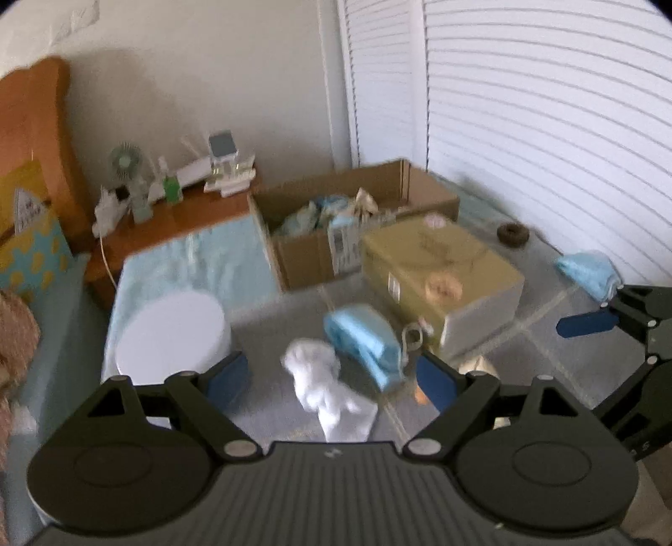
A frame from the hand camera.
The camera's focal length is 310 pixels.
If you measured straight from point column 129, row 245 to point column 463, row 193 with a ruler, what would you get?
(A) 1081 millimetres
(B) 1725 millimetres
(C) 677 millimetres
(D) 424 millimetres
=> C
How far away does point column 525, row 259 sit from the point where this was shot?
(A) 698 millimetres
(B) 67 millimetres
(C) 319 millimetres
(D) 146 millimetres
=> C
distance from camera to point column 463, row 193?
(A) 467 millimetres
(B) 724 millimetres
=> A
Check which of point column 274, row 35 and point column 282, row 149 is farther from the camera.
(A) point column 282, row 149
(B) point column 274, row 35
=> A
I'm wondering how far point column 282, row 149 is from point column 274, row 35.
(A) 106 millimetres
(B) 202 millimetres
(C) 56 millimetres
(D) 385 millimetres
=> D
